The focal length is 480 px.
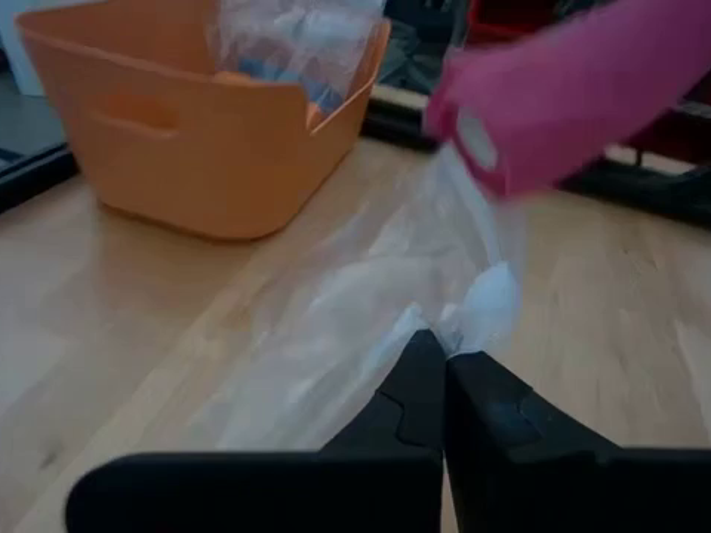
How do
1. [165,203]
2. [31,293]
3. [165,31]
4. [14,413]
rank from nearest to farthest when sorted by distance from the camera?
[14,413]
[31,293]
[165,203]
[165,31]

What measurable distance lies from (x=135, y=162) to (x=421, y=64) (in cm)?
303.2

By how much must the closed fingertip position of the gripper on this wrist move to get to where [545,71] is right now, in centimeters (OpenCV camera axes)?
(4.1, -8.2, 3.9)

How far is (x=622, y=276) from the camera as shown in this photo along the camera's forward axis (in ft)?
1.233

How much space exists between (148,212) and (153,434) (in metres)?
0.170

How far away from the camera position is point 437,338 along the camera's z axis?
99 millimetres

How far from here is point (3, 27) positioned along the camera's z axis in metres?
2.163

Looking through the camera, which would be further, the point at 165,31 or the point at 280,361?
the point at 165,31

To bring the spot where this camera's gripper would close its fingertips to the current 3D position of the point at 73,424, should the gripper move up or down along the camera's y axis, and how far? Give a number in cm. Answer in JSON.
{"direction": "down", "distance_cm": 5.3}

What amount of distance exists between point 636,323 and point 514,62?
0.854 ft

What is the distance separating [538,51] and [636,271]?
30.3cm

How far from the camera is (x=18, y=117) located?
7.060 feet

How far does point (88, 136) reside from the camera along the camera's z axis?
1.036 feet

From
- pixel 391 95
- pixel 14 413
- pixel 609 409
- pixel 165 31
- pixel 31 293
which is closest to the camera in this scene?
pixel 14 413

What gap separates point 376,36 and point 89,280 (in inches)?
12.54

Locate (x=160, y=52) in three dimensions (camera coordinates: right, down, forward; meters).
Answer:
(-0.165, -0.183, 0.424)

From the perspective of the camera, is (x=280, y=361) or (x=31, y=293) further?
(x=31, y=293)

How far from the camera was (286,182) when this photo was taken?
332mm

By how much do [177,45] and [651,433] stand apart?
475mm

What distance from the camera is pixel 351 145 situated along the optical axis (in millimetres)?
477

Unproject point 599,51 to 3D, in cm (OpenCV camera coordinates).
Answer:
(7.8, -6.9, 14.6)

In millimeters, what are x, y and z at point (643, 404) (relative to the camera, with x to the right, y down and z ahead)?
(173, 83, 272)

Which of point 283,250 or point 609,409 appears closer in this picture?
point 609,409

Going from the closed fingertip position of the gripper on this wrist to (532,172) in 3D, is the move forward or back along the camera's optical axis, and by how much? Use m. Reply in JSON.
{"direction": "forward", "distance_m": 0.044}

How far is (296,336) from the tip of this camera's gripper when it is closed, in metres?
0.178

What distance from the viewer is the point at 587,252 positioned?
39.8cm

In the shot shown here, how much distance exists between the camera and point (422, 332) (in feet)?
0.339
